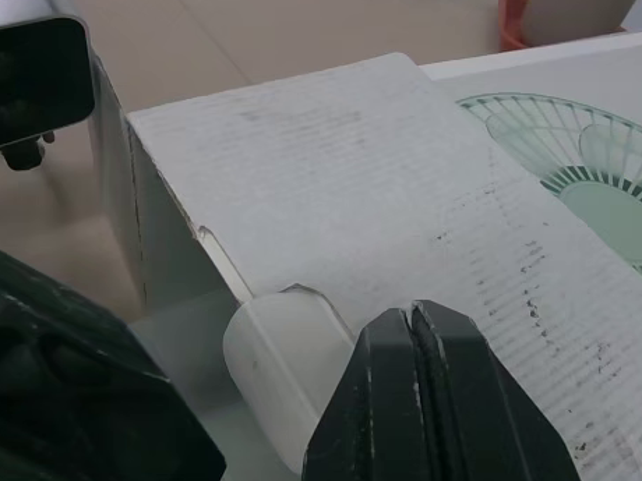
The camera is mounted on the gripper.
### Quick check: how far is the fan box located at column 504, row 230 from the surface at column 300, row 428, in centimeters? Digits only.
6.7

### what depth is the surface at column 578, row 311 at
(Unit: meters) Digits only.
0.110

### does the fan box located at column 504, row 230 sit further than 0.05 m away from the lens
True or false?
True.

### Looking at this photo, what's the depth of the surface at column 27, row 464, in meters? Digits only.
0.077

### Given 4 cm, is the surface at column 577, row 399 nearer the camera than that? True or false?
False.

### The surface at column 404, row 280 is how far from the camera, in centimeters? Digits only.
10.9

